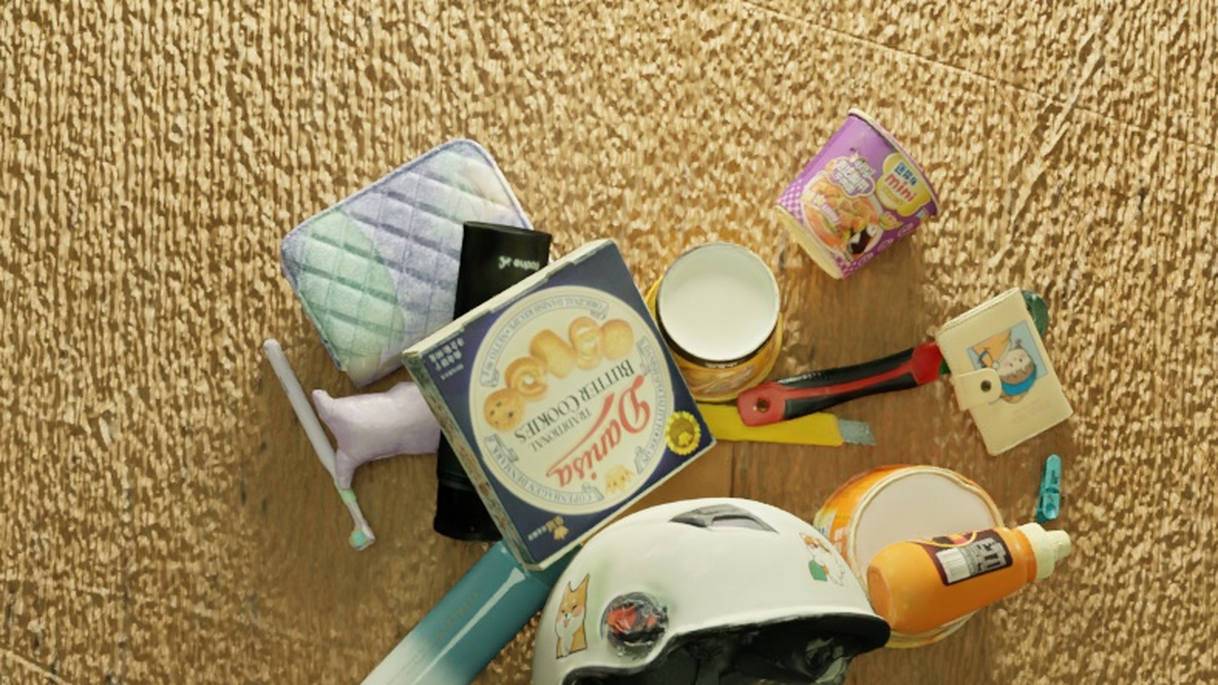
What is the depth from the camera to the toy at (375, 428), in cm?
113.7
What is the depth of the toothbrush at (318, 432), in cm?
115.4
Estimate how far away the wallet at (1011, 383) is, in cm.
115.2
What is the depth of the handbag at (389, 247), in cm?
114.2
